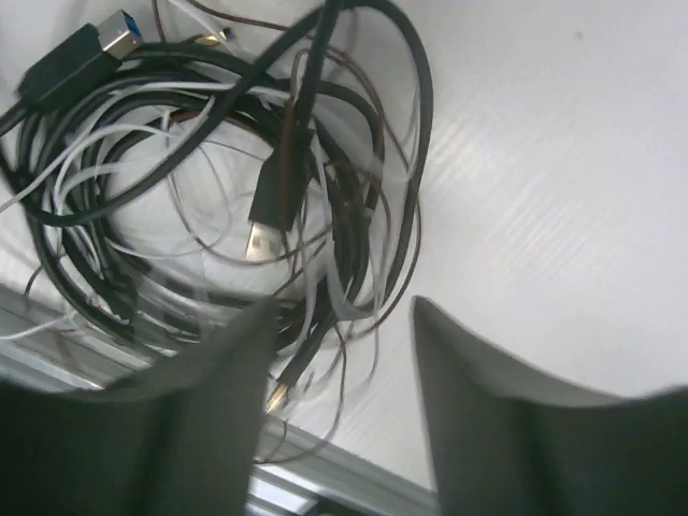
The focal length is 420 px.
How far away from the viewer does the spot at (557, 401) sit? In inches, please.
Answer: 2.4 in
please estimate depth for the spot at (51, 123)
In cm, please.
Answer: 17.3 cm
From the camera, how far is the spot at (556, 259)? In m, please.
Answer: 0.215 m
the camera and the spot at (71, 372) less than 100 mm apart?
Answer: No
